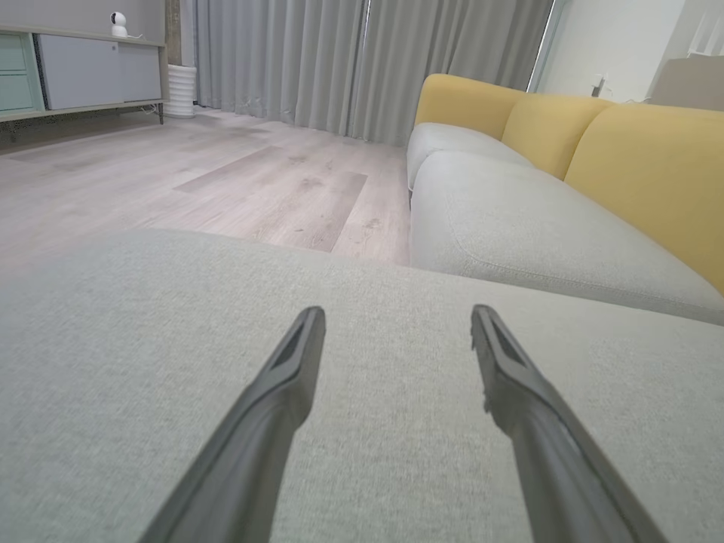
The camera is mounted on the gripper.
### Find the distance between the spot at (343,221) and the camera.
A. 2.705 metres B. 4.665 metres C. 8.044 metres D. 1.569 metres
D

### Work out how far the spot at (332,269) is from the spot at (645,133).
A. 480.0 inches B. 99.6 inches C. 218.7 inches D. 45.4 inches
D

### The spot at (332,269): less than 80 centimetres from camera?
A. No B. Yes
B

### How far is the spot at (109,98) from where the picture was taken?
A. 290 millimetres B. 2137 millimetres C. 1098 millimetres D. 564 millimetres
B

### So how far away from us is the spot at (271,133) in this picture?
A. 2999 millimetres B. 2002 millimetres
A

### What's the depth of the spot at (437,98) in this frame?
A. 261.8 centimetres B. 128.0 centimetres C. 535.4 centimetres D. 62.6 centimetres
A

